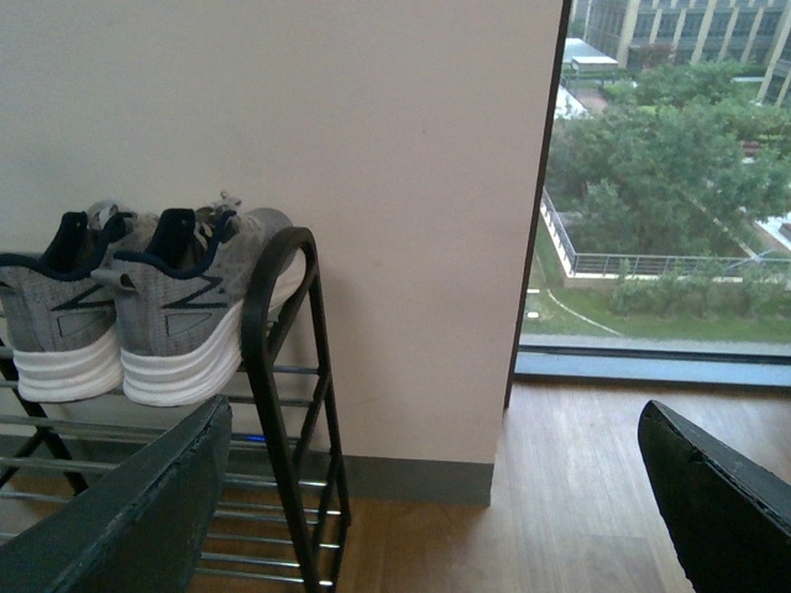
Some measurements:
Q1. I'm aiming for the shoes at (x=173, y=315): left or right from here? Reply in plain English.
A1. left

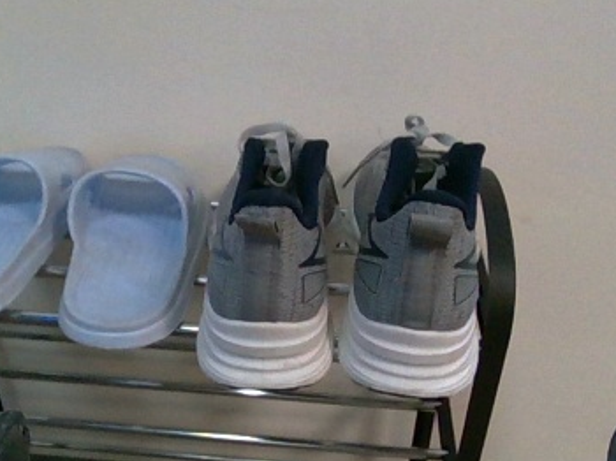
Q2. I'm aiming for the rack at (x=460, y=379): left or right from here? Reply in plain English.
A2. right

